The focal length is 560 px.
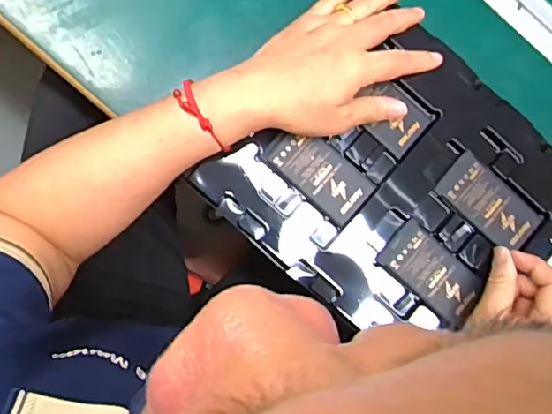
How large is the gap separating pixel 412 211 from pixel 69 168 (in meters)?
0.26

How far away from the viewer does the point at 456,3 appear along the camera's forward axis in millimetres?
516

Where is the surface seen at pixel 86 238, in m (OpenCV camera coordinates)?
(-0.141, 0.023, 0.419)

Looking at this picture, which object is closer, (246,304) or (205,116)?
(246,304)

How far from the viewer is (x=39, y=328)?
31.9 centimetres

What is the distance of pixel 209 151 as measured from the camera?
16.11 inches

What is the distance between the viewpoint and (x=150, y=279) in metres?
0.62

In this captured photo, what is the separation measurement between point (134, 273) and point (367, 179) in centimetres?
29.1

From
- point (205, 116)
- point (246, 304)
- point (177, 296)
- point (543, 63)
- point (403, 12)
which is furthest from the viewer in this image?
point (177, 296)

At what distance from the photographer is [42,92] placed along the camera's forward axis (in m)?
0.57

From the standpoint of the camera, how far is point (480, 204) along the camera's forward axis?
1.488 ft

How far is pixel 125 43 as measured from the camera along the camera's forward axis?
0.47 m

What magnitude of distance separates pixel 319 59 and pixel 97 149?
0.17m

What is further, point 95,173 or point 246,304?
point 95,173

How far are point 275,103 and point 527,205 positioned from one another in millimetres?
227

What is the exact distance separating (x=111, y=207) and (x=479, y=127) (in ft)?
0.96

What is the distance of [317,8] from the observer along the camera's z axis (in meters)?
0.43

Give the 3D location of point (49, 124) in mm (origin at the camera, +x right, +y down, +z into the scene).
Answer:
(-227, -83, 564)

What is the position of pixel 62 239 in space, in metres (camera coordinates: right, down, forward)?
(-0.155, 0.024, 0.411)

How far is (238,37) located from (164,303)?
314mm

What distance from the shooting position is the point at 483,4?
1.656 feet

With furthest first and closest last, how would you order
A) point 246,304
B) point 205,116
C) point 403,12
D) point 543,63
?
1. point 543,63
2. point 403,12
3. point 205,116
4. point 246,304
